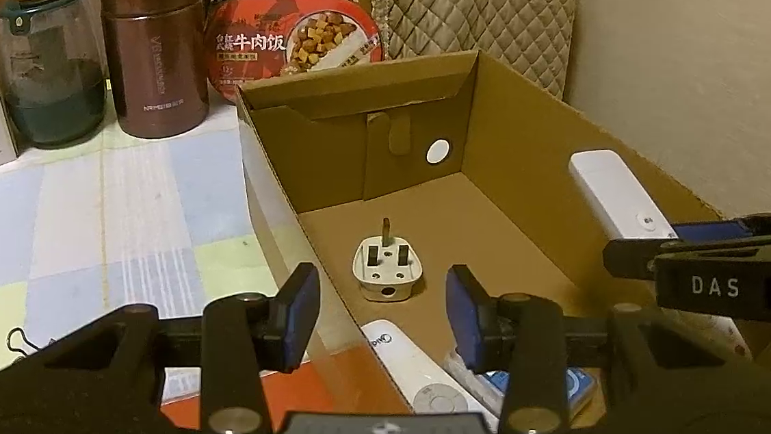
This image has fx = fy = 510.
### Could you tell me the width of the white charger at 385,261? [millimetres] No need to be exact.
~45 millimeters

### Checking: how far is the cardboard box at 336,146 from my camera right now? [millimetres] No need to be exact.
~406 millimeters

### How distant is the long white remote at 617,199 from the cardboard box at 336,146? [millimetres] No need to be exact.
~230 millimeters

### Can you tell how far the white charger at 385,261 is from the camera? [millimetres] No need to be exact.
~356 millimeters

